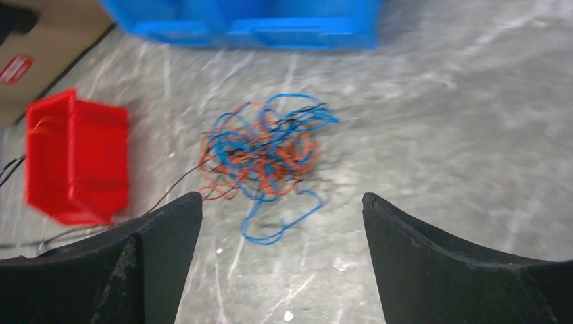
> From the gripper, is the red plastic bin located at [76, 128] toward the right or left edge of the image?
left
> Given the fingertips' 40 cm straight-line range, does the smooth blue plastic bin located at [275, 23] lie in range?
Yes
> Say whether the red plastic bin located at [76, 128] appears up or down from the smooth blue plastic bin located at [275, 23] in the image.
down
